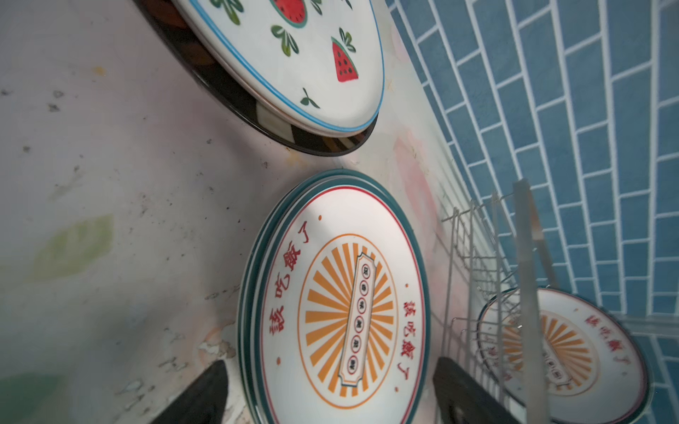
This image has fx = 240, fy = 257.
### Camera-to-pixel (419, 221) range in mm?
329

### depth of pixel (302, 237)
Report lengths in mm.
149

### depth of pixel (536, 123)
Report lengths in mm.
407

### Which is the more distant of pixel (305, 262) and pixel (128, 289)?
pixel (305, 262)

